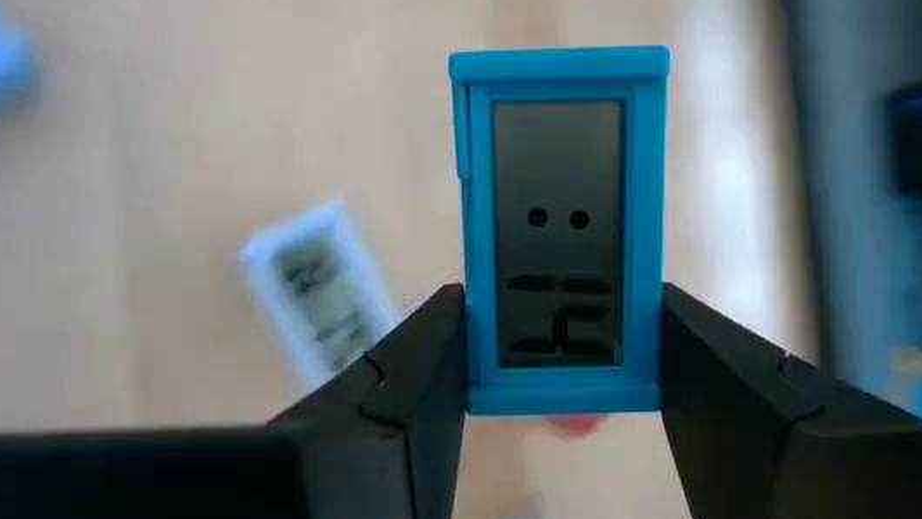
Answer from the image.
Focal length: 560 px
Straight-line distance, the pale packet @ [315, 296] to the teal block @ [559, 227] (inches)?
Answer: 5.0in
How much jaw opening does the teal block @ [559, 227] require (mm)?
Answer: 32mm
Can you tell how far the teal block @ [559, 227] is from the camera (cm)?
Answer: 9.2cm
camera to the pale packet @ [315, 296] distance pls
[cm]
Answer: 19.0cm
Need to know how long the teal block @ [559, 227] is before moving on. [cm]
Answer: 5.9cm
